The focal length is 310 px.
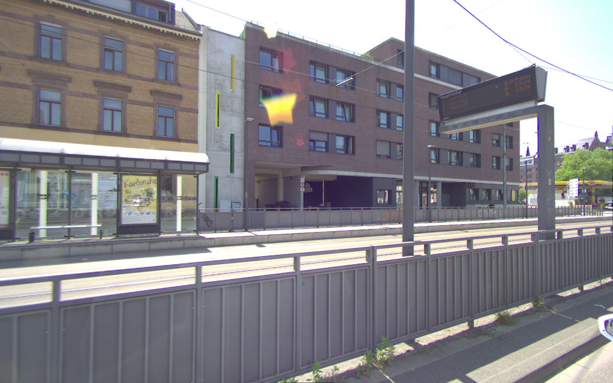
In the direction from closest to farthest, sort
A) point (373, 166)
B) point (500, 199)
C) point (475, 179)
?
point (373, 166) < point (500, 199) < point (475, 179)

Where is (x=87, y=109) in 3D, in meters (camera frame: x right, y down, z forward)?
(-13.26, -4.86, 18.87)

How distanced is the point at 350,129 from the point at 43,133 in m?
22.0

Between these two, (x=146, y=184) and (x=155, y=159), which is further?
(x=146, y=184)

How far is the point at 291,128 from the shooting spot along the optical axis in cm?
2583

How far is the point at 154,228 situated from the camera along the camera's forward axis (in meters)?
11.9

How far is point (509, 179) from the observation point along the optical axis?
43151mm

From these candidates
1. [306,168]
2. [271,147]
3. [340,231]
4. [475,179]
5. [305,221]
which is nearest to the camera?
[340,231]

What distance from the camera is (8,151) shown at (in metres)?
8.48

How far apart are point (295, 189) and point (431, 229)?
15.1 meters

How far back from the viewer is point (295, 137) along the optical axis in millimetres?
26018

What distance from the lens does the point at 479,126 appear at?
17.6 ft

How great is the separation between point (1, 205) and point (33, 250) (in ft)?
9.15

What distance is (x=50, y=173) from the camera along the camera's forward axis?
21.7m

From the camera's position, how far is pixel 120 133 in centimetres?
1966

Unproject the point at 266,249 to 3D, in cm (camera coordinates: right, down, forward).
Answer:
(-140, 176, 1036)

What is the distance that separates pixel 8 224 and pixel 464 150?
40.4m

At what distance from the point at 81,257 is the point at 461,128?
999 centimetres

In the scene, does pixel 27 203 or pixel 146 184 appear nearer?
pixel 146 184

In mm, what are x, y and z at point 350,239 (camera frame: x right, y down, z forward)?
(1718, 1817, 13038)

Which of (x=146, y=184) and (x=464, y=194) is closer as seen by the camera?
(x=146, y=184)

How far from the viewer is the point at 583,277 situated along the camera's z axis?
5.05 meters

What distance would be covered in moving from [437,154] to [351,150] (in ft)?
40.7
